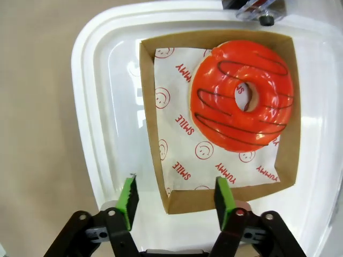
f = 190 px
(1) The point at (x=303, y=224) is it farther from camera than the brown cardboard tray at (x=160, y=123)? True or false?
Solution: True.
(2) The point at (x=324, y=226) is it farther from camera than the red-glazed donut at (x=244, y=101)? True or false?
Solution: True.
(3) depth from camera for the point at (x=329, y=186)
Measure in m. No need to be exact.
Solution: Estimated at 0.20 m.
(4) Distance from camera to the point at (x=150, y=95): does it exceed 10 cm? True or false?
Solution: True.
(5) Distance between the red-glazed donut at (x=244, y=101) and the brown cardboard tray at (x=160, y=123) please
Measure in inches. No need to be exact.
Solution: Somewhere around 3 in.
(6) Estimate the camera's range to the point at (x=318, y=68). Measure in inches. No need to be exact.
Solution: 7 in from the camera.
